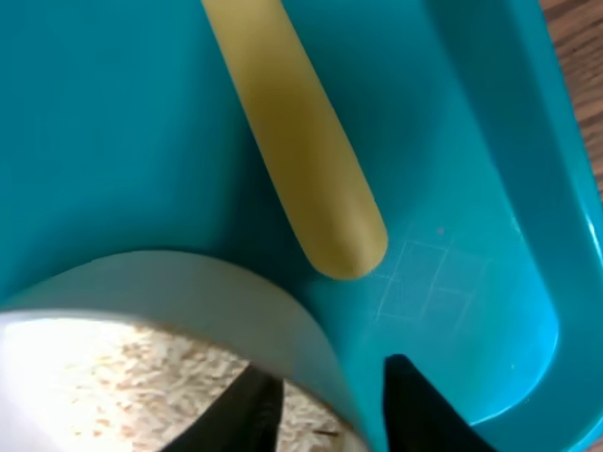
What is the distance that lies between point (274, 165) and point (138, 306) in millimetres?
42

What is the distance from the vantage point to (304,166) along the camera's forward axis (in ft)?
0.311

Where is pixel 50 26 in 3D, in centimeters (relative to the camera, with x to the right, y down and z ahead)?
(-5.6, -4.5, 9.6)

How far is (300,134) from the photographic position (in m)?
0.092

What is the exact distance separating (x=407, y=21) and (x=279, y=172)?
4.4cm

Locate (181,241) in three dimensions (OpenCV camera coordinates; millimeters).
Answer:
(-33, 4, 115)

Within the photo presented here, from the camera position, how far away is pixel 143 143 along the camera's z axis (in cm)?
10.6

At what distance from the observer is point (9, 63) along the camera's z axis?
0.101m

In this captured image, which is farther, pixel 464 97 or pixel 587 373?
pixel 587 373

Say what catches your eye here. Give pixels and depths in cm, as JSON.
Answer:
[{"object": "yellow spoon", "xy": [289, 126], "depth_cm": 9.1}, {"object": "white bowl", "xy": [158, 301], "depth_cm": 8.7}]

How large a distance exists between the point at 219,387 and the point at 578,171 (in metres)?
0.106

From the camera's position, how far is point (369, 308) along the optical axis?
120 mm

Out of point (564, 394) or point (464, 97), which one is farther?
point (564, 394)

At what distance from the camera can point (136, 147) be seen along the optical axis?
106mm

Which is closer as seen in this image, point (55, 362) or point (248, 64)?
point (248, 64)

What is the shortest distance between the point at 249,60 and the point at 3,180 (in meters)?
0.076

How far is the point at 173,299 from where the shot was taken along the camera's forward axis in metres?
0.089

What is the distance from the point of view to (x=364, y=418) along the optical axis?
0.139 m
